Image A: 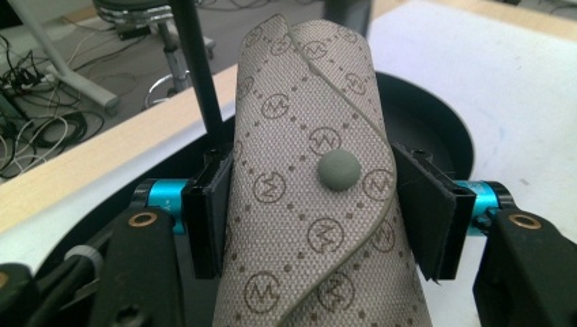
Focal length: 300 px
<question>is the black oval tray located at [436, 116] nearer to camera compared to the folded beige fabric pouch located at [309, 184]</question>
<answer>No.</answer>
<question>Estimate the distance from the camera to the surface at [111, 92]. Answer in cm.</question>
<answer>Approx. 137.0 centimeters.</answer>
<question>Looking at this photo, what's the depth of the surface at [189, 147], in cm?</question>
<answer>Approx. 19.9 centimeters.</answer>
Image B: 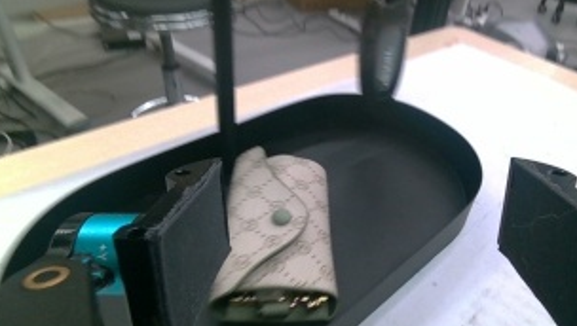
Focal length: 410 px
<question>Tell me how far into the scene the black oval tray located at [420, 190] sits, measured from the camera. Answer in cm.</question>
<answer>Approx. 29.5 centimeters.</answer>
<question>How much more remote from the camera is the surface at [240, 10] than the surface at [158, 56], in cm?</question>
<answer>Approx. 55.4 centimeters.</answer>
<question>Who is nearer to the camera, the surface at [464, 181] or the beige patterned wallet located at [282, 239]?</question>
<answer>The beige patterned wallet located at [282, 239].</answer>
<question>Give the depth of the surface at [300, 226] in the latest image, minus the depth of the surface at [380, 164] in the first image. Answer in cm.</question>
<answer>12.7 centimeters.</answer>
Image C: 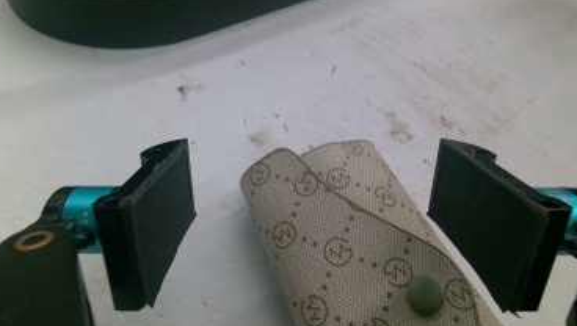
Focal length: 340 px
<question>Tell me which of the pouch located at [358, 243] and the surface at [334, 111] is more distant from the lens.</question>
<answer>The surface at [334, 111].</answer>
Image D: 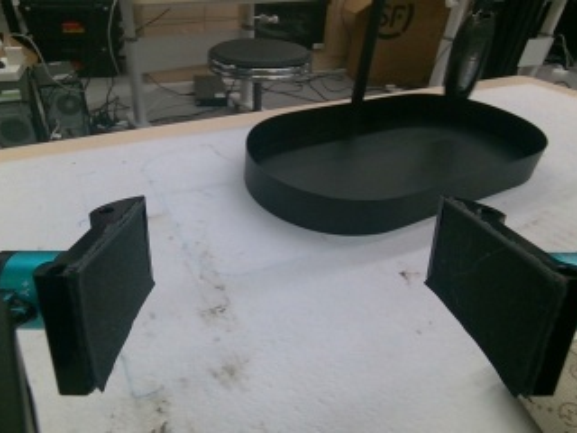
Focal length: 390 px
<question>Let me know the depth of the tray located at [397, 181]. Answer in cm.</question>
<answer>Approx. 34.7 centimeters.</answer>
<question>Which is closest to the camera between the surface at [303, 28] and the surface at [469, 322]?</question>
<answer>The surface at [469, 322].</answer>
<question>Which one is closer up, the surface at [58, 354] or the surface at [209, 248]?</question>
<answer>The surface at [58, 354].</answer>
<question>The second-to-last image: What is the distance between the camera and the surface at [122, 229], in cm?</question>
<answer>Approx. 6.7 centimeters.</answer>
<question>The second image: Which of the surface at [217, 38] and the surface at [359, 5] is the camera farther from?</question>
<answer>The surface at [359, 5].</answer>
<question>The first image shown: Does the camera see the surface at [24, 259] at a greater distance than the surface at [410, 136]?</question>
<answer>No.</answer>
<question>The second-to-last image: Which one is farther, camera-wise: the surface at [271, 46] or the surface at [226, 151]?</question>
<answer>The surface at [271, 46].</answer>
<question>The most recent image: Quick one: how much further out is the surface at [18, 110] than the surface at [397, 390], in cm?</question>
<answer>Approx. 97.5 centimeters.</answer>
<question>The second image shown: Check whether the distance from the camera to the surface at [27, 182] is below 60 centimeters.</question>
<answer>Yes.</answer>
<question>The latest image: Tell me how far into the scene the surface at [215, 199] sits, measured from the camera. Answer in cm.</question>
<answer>Approx. 30.2 centimeters.</answer>
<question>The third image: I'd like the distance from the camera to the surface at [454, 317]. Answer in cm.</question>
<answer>Approx. 8.7 centimeters.</answer>
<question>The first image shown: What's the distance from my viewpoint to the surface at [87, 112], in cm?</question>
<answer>Approx. 128.4 centimeters.</answer>
